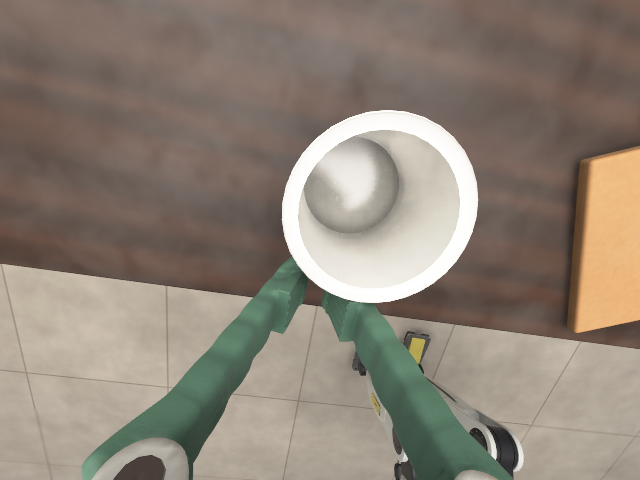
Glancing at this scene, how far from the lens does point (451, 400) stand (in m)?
0.837

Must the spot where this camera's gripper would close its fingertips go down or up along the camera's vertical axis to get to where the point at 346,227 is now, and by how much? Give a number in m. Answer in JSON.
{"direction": "up", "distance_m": 0.037}

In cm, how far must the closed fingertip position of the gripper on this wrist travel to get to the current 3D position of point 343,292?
4.4

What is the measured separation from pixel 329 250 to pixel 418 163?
0.072 metres

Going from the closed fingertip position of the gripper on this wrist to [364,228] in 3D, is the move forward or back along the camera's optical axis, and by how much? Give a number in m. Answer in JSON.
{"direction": "forward", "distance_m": 0.044}

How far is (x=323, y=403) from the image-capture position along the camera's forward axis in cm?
128.2

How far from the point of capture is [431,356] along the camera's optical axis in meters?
1.207

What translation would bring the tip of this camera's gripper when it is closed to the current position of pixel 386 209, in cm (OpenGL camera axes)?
(5.6, 5.1, -3.9)

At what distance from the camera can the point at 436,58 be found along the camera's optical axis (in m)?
0.183

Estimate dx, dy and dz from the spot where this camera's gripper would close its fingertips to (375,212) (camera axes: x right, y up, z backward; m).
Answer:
(0.047, 0.049, -0.040)

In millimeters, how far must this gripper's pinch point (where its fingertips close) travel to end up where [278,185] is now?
82

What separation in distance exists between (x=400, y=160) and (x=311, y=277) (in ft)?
0.354

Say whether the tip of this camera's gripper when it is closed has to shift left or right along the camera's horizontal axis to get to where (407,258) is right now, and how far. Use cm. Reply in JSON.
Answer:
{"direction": "right", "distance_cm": 5.2}

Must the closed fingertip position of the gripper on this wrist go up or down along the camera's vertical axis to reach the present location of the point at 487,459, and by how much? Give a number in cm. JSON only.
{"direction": "down", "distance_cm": 3.2}

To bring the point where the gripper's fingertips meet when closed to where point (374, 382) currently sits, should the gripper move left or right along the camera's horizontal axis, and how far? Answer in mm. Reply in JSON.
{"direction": "right", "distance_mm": 26}

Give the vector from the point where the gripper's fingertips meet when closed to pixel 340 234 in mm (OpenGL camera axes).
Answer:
(19, 31, -39)

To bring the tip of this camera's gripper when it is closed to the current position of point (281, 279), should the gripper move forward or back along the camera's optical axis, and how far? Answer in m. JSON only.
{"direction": "back", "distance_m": 0.028}

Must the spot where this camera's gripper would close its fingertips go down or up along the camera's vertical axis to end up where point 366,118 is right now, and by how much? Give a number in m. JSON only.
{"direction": "up", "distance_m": 0.076}

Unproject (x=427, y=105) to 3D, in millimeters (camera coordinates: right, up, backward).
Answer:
(77, 96, -193)

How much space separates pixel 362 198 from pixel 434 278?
9.7cm
